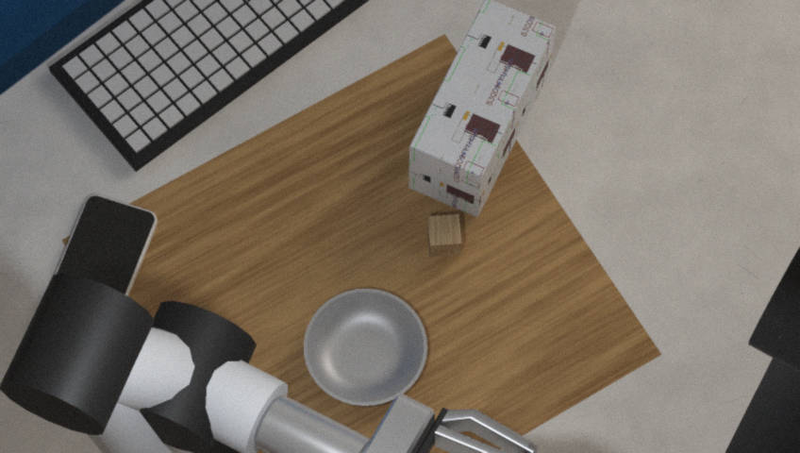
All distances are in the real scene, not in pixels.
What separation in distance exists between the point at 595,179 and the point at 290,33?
12.23 inches

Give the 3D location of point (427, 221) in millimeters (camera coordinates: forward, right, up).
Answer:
(1993, 25, 5)

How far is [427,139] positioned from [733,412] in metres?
0.35

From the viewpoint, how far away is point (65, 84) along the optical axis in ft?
6.75

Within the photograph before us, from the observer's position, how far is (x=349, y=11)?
2.09 metres

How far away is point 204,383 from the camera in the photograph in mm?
1617

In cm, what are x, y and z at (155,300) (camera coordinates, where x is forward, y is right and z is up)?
(199.3, -21.6, -6.5)

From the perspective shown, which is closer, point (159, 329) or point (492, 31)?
point (159, 329)

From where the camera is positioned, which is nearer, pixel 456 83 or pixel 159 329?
pixel 159 329

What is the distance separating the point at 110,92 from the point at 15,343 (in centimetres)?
24.7

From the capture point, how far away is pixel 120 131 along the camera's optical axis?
203.5 cm

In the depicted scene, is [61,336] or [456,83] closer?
[61,336]

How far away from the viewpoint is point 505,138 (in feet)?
6.48

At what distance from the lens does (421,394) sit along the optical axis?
196.1 cm

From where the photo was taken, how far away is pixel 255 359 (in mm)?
1973

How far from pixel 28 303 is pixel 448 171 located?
15.30 inches

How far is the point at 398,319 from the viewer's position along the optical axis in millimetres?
1975
